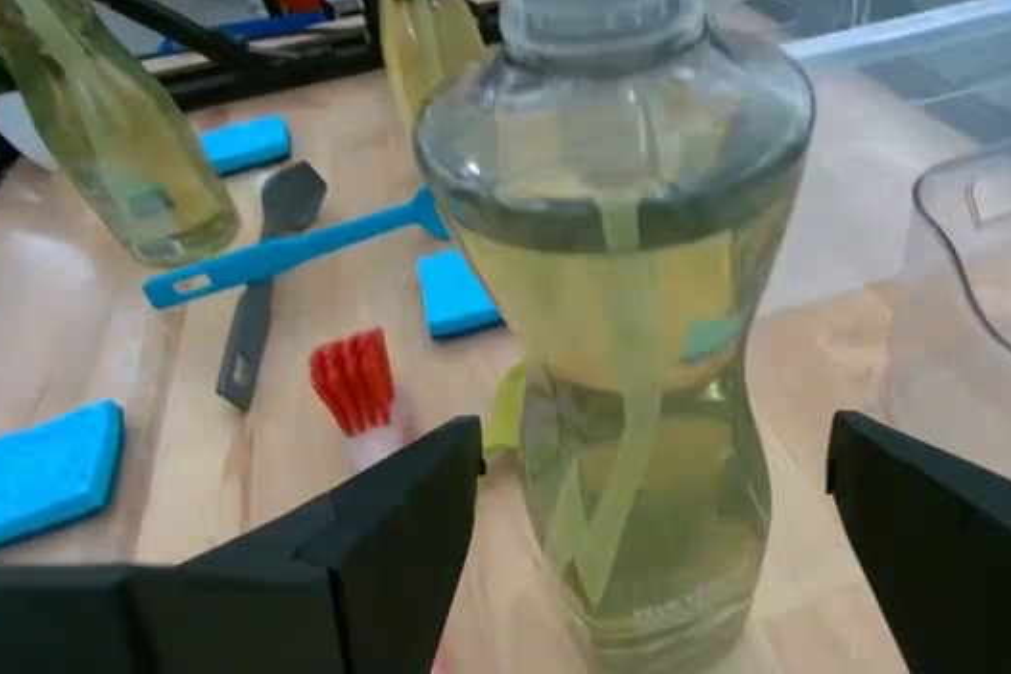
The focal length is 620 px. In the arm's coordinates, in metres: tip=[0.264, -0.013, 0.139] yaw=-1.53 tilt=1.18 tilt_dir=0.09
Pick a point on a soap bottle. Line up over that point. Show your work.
Soap bottle: pixel (430, 33)
Going straight down, the gripper lands at: (649, 436)
Gap right in the image ≈ -0.116 m
Gap up in the image ≈ 0.349 m
Image right, in the arm's axes = (cos(yaw), sin(yaw)) = (cos(-1.53), sin(-1.53)) = (0.041, -0.999)
Image up, in the arm's axes = (-sin(yaw), cos(yaw)) = (0.999, 0.041)
Move = gap right · image right + gap up · image up = -0.116 · (0.041, -0.999) + 0.349 · (0.999, 0.041) = (0.344, 0.130) m
Target = tip + move = (0.264, -0.013) + (0.344, 0.130) = (0.608, 0.117) m
Distance to move = √(0.344² + 0.130²) = 0.368 m
Lined up before the move (within 0.02 m)? 0.368 ≥ 0.02, so no
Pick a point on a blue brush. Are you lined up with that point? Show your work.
Blue brush: pixel (252, 264)
Going straight down, the gripper lands at: (649, 436)
Gap right in the image ≈ -0.221 m
Gap up in the image ≈ 0.220 m
Image right, in the arm's axes = (cos(yaw), sin(yaw)) = (cos(-1.53), sin(-1.53)) = (0.041, -0.999)
Image up, in the arm's axes = (-sin(yaw), cos(yaw)) = (0.999, 0.041)
Move = gap right · image right + gap up · image up = -0.221 · (0.041, -0.999) + 0.220 · (0.999, 0.041) = (0.211, 0.230) m
Target = tip + move = (0.264, -0.013) + (0.211, 0.230) = (0.475, 0.217) m
Distance to move = √(0.211² + 0.230²) = 0.312 m
Lined up (within 0.02 m)? 0.312 ≥ 0.02, so no
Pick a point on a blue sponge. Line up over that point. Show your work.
Blue sponge: pixel (43, 469)
Going straight down, the gripper lands at: (649, 436)
Gap right in the image ≈ -0.281 m
Gap up in the image ≈ 0.096 m (measured parallel to the ground, though from here the point appears below the landing spot)
Image right, in the arm's axes = (cos(yaw), sin(yaw)) = (cos(-1.53), sin(-1.53)) = (0.041, -0.999)
Image up, in the arm's axes = (-sin(yaw), cos(yaw)) = (0.999, 0.041)
Move = gap right · image right + gap up · image up = -0.281 · (0.041, -0.999) + 0.096 · (0.999, 0.041) = (0.084, 0.285) m
Target = tip + move = (0.264, -0.013) + (0.084, 0.285) = (0.348, 0.272) m
Distance to move = √(0.084² + 0.285²) = 0.297 m
Lined up before the move (within 0.02 m)? 0.297 ≥ 0.02, so no
